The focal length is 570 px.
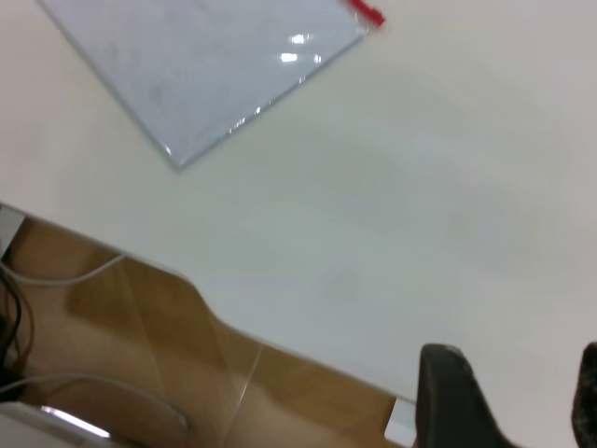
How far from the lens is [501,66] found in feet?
1.691

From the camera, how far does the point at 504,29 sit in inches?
20.74

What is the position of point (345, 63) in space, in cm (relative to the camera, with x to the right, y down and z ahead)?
(4.8, -15.1, 51.9)

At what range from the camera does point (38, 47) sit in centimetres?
53.0

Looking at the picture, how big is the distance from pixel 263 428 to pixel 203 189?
34.90 inches

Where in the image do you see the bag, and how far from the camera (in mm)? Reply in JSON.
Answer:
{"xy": [206, 66], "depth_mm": 519}

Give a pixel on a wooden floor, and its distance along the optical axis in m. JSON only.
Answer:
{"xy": [140, 336], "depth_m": 1.299}

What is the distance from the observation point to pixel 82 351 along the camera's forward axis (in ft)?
4.252

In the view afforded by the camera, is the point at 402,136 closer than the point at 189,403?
Yes

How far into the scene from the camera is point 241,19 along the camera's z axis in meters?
0.532

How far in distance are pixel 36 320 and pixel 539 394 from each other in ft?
3.869

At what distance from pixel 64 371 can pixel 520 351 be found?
3.639 feet

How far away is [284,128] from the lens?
50.2cm

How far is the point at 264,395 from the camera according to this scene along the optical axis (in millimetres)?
1256

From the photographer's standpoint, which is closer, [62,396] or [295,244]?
[295,244]

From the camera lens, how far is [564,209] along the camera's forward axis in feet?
1.559

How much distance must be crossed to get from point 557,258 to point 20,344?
1208 mm

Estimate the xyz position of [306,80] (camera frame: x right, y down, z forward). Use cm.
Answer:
(1.2, -13.4, 51.5)
